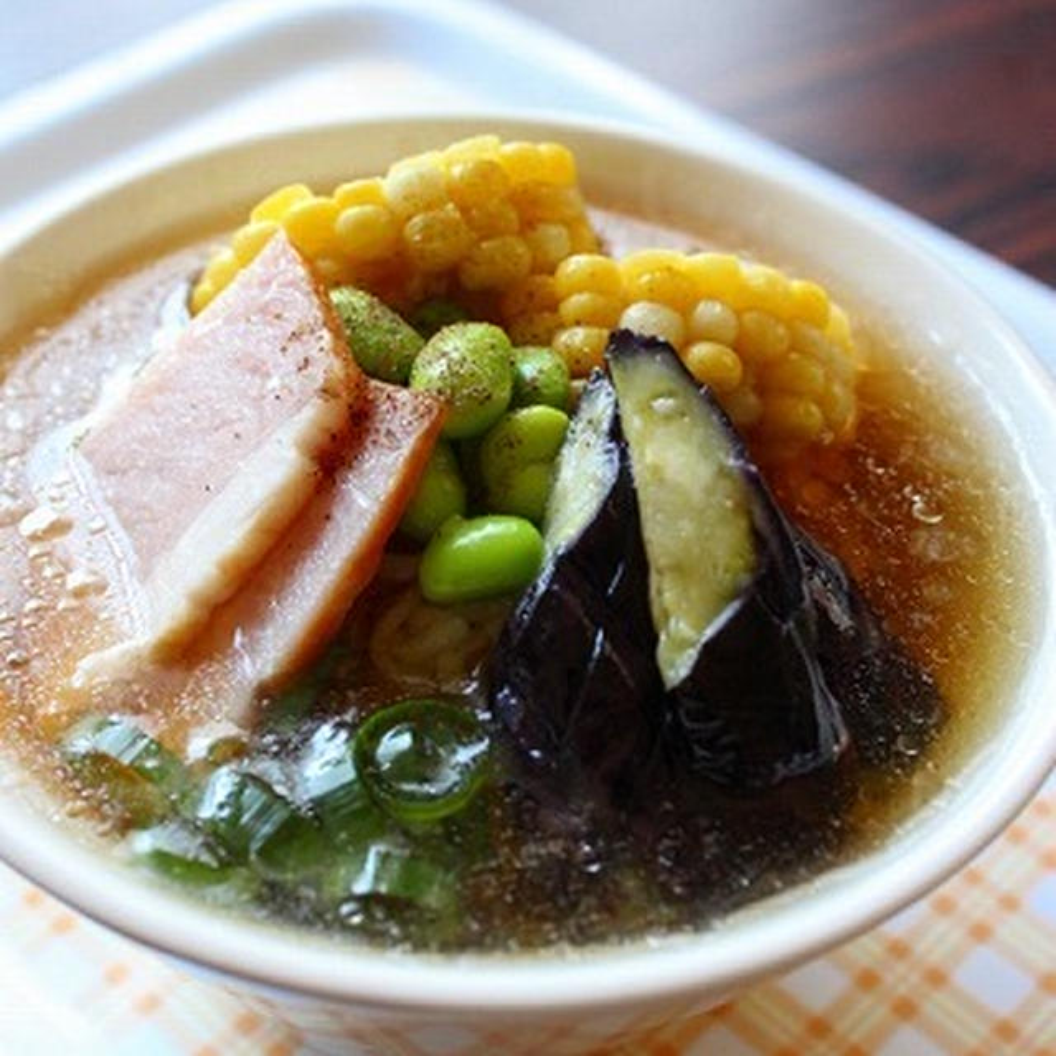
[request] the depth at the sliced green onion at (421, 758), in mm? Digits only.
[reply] 288
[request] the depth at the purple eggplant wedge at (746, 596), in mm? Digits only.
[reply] 275
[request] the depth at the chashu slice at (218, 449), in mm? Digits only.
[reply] 309
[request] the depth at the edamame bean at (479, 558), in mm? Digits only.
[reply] 292
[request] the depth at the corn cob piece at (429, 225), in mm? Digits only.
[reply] 330
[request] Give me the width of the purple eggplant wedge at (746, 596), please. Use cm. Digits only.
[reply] 2.2
